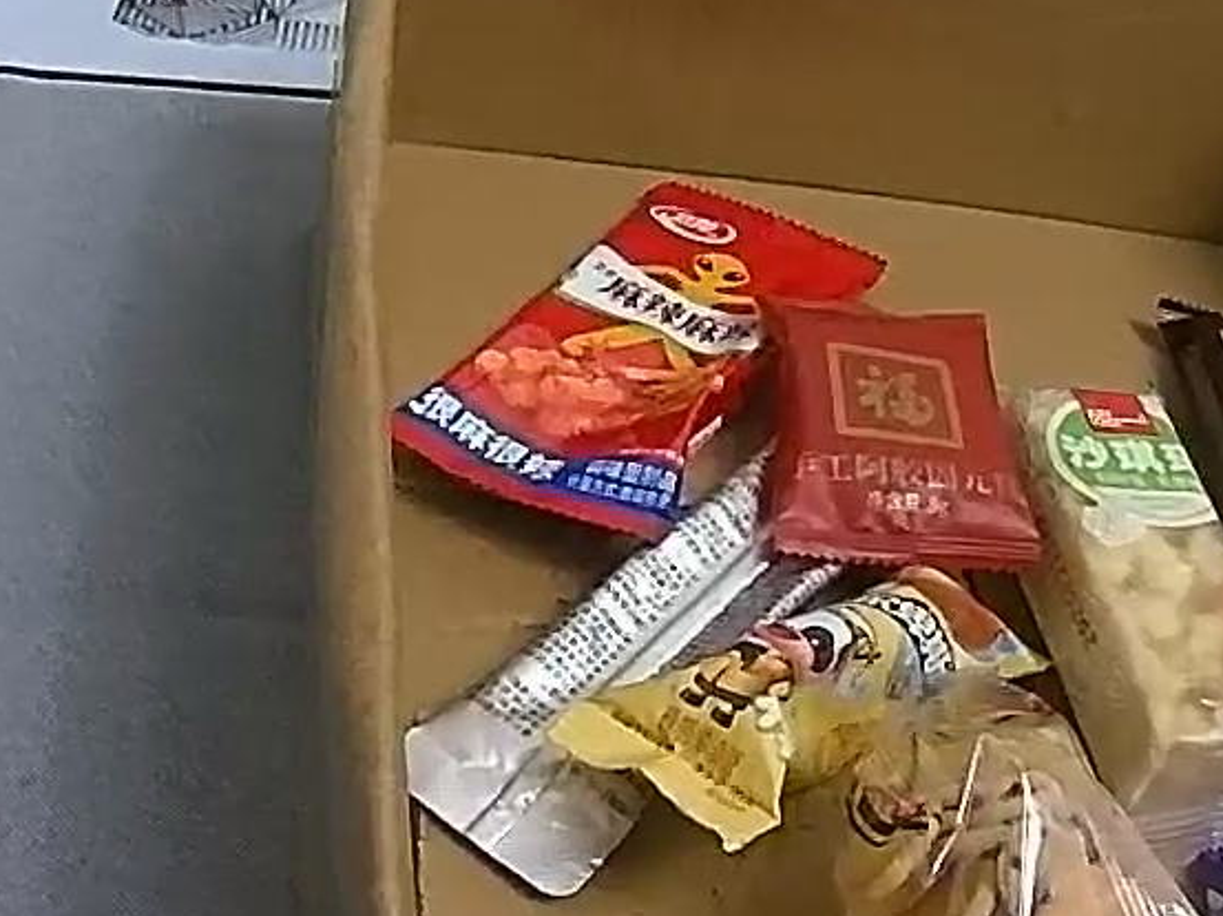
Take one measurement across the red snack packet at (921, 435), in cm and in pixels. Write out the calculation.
Real size: about 5.3 cm
Endpoints: (774, 431), (1011, 439)
Size in pixels = sqrt((1011 - 774)^2 + (439 - 431)^2) = 237 px
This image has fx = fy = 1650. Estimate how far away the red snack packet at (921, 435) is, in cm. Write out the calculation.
Depth = focal length * real size / size in pixels = 1650 * 5.3 / 237 = 36.9 cm
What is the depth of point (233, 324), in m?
0.397
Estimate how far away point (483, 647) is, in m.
0.315
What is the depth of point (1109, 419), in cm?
36.7
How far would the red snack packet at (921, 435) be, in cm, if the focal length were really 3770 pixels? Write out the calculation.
Depth = focal length * real size / size in pixels = 3770 * 5.3 / 237 = 84.3 cm
